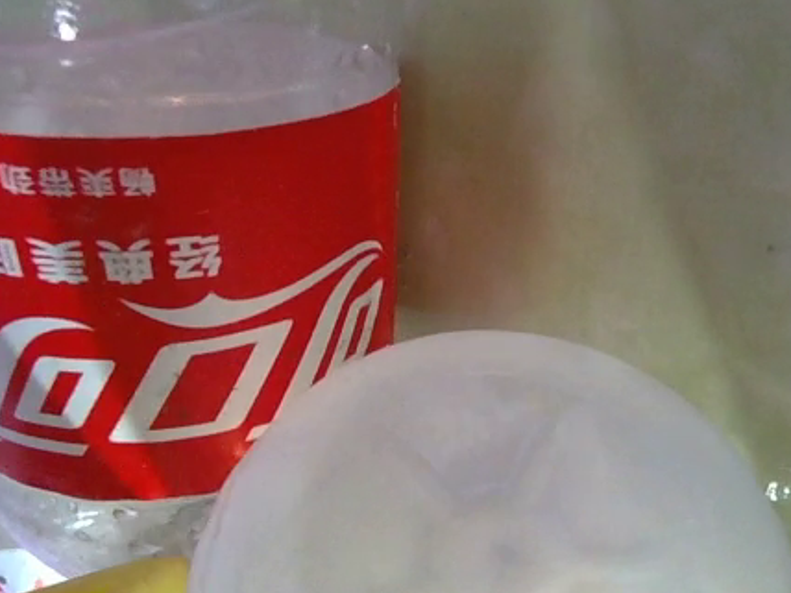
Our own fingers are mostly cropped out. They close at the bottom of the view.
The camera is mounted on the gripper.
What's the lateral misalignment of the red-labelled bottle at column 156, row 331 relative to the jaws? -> 3.7 centimetres left
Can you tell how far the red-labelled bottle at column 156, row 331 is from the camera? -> 7.4 centimetres
